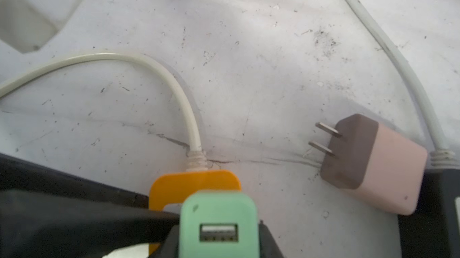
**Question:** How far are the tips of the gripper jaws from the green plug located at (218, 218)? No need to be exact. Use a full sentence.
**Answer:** Right now, the green plug located at (218, 218) is 1 inch from the gripper tips.

